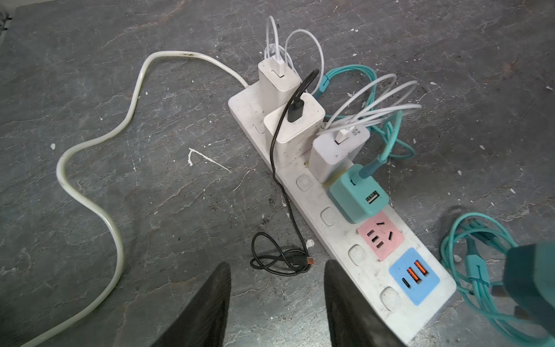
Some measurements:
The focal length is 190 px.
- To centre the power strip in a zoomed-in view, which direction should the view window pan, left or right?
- Right
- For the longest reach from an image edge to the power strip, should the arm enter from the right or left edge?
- Left
